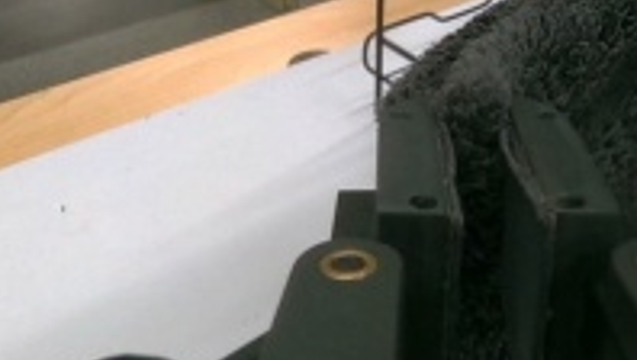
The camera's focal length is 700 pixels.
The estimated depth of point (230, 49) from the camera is 56.5 cm.
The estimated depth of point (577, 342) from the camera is 7.6 cm.
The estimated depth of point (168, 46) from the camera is 168.6 cm.
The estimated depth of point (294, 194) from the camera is 41.2 cm.
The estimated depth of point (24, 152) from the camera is 46.7 cm.
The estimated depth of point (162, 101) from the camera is 51.0 cm.
